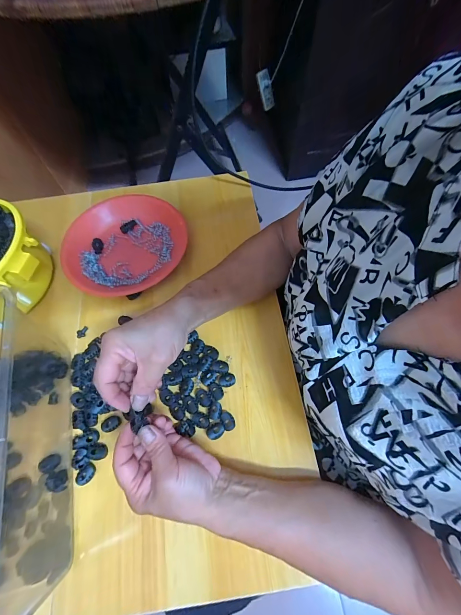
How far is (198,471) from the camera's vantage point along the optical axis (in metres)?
0.270

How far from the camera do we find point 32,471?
32.9cm

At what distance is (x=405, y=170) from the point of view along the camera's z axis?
0.192 metres

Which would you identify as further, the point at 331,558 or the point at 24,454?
the point at 24,454

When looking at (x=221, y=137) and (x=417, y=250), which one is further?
(x=221, y=137)

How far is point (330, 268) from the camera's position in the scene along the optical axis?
0.254 meters

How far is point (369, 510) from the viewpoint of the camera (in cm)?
27.2

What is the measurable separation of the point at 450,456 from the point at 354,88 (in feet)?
3.686

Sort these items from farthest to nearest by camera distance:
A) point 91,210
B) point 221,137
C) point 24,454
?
point 221,137 → point 91,210 → point 24,454

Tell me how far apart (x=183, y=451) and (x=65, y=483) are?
157mm

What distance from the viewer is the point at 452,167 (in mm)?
170

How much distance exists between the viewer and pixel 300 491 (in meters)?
0.285

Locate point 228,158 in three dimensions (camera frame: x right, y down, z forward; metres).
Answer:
(-0.010, -0.715, 1.334)

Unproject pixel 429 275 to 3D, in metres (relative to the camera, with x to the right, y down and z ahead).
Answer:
(0.126, -0.021, 0.176)

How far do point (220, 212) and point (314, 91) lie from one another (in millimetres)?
834

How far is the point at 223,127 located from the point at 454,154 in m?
1.386

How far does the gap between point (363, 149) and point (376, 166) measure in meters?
0.030

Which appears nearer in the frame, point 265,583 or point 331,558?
point 331,558

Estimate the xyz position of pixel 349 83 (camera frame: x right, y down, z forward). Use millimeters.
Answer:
(378, -713, 885)

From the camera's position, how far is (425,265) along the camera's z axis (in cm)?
17.7

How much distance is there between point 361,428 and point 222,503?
0.148m

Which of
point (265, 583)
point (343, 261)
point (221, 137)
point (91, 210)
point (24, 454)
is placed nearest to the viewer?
point (343, 261)

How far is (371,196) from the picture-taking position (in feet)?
0.699
